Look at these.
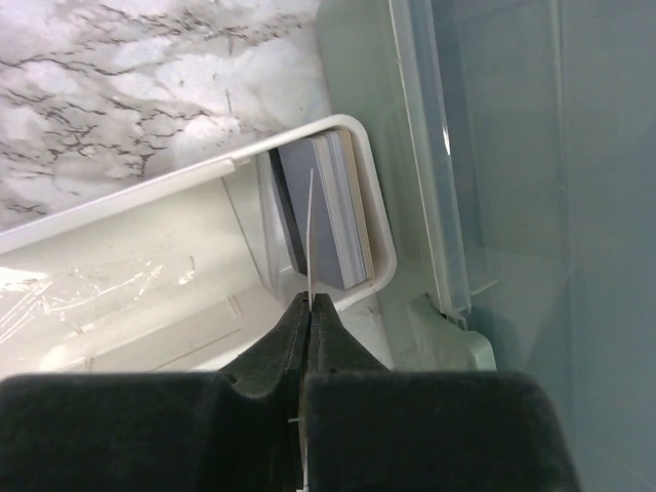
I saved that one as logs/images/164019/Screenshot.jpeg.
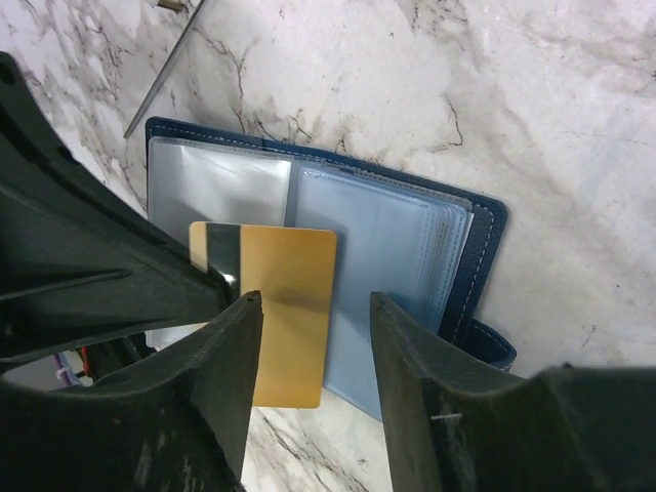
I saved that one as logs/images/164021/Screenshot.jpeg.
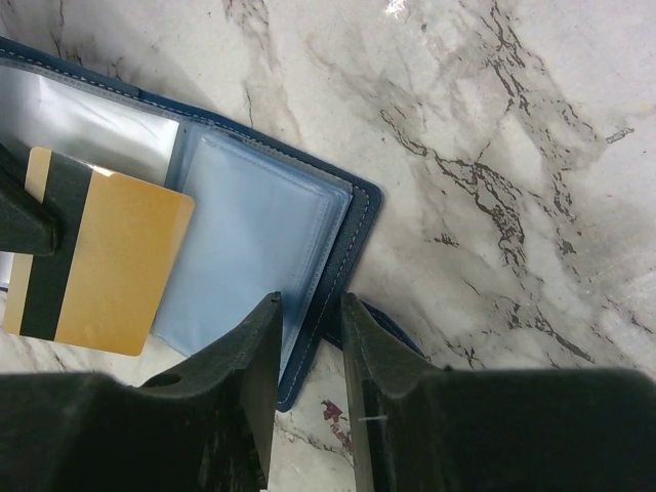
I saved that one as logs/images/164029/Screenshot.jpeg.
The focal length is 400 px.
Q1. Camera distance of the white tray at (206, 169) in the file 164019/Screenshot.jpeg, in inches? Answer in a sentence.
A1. From the lens, the white tray at (206, 169) in the file 164019/Screenshot.jpeg is about 8 inches away.

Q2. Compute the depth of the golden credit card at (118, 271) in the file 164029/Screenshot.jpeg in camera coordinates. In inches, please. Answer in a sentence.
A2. The photo places the golden credit card at (118, 271) in the file 164029/Screenshot.jpeg at a depth of 6 inches.

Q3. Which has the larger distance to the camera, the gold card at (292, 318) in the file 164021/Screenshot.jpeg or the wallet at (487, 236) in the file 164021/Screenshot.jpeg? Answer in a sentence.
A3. For the gold card at (292, 318) in the file 164021/Screenshot.jpeg versus the wallet at (487, 236) in the file 164021/Screenshot.jpeg, the deeper object is the gold card.

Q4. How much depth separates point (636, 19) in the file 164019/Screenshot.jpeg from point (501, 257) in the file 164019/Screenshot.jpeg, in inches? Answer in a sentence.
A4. The depth offset of point (501, 257) in the file 164019/Screenshot.jpeg relative to point (636, 19) in the file 164019/Screenshot.jpeg is 3 inches.

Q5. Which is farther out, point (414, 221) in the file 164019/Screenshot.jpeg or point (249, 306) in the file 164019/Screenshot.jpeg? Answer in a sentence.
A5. Comparing point (249, 306) in the file 164019/Screenshot.jpeg and point (414, 221) in the file 164019/Screenshot.jpeg, the more distant object is point (249, 306) in the file 164019/Screenshot.jpeg.

